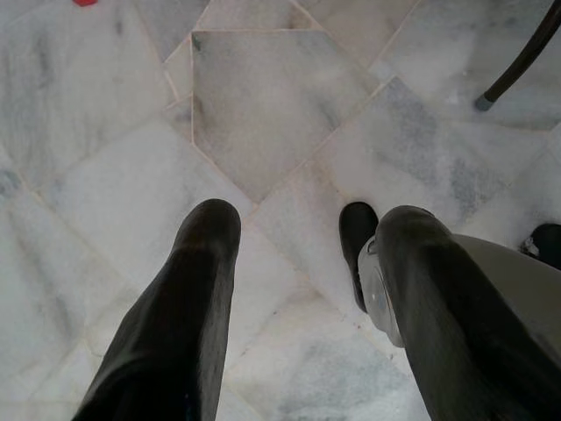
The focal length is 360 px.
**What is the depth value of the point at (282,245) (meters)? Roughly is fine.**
0.66 m

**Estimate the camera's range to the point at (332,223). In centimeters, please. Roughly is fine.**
65 cm

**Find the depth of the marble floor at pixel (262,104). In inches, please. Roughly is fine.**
26 in

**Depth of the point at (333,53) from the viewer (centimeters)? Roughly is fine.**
64 cm

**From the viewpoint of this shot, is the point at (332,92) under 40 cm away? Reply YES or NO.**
NO

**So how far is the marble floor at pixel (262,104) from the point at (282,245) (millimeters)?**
260 mm

